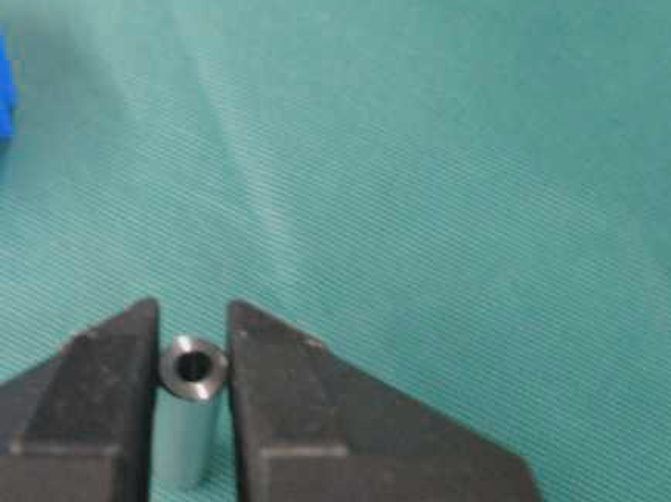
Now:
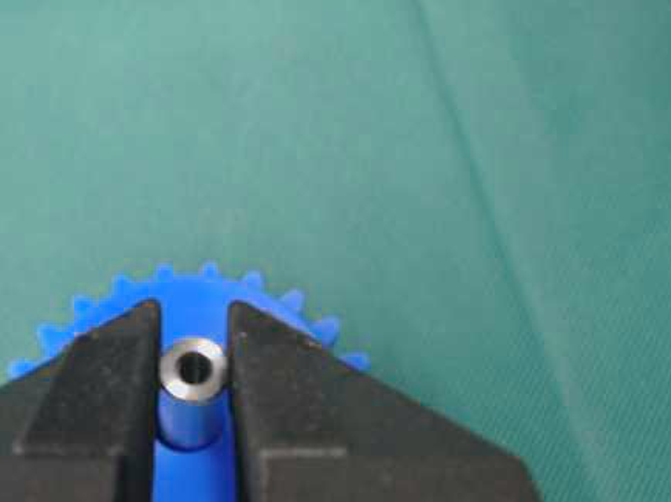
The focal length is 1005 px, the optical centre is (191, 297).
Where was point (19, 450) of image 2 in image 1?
on the gripper
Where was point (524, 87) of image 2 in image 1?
out of view
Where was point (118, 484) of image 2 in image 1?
on the gripper
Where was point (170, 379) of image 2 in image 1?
moved
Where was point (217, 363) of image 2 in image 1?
moved
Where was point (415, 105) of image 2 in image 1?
out of view
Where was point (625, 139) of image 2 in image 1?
out of view
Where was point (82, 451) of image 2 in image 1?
on the gripper
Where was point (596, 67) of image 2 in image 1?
out of view
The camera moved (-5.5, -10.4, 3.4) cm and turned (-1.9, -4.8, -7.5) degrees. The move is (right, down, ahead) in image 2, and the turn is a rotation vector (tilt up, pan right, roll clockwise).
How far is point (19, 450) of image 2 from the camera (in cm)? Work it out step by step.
Match in image 1: it moves with the camera, so can't triangulate
Estimated depth ≈ 9.5 cm
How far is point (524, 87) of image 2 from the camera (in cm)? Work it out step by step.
Match in image 1: out of view, so can't triangulate
Estimated depth ≈ 26.6 cm
